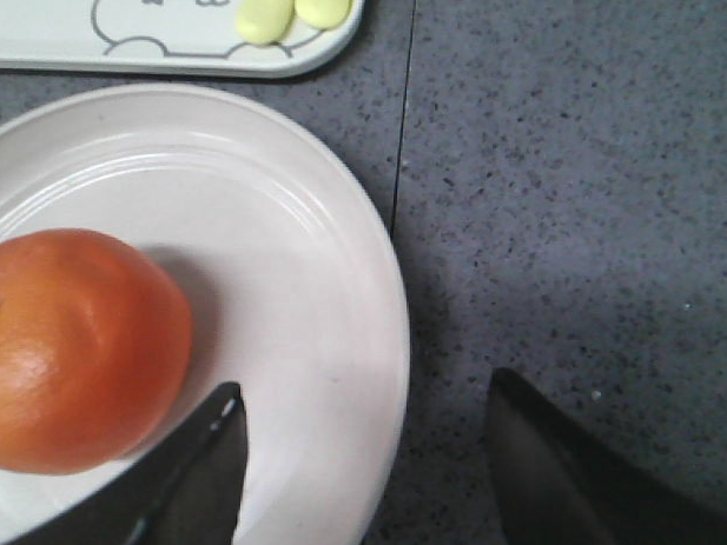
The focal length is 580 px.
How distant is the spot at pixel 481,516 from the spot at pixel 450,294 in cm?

6.6

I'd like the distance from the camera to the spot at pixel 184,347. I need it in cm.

17.5

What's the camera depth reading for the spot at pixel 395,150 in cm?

21.1

